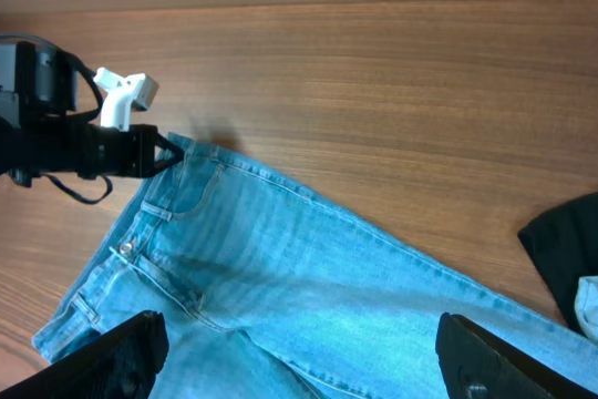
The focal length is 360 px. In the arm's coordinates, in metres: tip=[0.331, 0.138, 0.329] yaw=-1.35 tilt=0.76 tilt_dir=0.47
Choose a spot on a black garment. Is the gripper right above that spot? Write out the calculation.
Black garment: at (594, 237)
Spot straight below the gripper: (370, 316)
Offset right in the image: about 0.231 m
Offset up in the image: about 0.078 m
Image right, in the arm's axes = (cos(yaw), sin(yaw)) = (cos(-1.35), sin(-1.35)) = (0.219, -0.976)
Image up, in the arm's axes = (-sin(yaw), cos(yaw)) = (0.976, 0.219)
Move = offset right * image right + offset up * image up = 0.231 * (0.219, -0.976) + 0.078 * (0.976, 0.219) = (0.127, -0.208) m
Goal = tip + move = (0.331, 0.138) + (0.127, -0.208) = (0.458, -0.070) m
Distance to move = sqrt(0.127^2 + (-0.208)^2) = 0.244 m
Lined up (within 0.02 m)? 0.244 >= 0.02, so no
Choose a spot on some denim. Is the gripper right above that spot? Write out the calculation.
Denim: at (302, 303)
Spot straight below the gripper: (370, 316)
Offset right in the image: about -0.079 m
Offset up in the image: about 0.015 m
Image right, in the arm's axes = (cos(yaw), sin(yaw)) = (cos(-1.35), sin(-1.35)) = (0.219, -0.976)
Image up, in the arm's axes = (-sin(yaw), cos(yaw)) = (0.976, 0.219)
Move = offset right * image right + offset up * image up = -0.079 * (0.219, -0.976) + 0.015 * (0.976, 0.219) = (-0.003, 0.080) m
Goal = tip + move = (0.331, 0.138) + (-0.003, 0.080) = (0.328, 0.218) m
Distance to move = sqrt((-0.003)^2 + 0.080^2) = 0.080 m
Lined up (within 0.02 m)? 0.080 >= 0.02, so no
